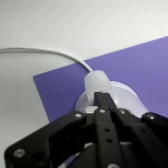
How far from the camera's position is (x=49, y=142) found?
9.3cm

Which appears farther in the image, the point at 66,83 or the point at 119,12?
the point at 66,83

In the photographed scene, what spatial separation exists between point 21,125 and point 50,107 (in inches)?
3.14

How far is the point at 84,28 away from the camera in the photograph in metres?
0.317

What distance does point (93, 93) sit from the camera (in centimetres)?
19.1

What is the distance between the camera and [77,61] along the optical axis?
1.083ft

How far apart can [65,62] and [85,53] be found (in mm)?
41

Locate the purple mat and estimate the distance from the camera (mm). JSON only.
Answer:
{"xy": [156, 70], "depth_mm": 342}

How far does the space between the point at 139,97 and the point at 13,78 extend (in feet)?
0.835

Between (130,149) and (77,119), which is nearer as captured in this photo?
(130,149)

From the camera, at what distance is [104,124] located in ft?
0.347

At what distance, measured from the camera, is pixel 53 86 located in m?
0.348

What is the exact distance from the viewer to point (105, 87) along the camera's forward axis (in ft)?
0.641

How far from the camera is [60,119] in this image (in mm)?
114

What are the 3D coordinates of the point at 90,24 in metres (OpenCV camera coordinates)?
(0.012, -0.106, 0.316)

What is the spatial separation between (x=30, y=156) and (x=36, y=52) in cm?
27.1

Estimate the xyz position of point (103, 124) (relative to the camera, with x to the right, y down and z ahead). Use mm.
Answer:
(12, 24, 106)

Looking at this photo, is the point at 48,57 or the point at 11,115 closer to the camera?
the point at 48,57
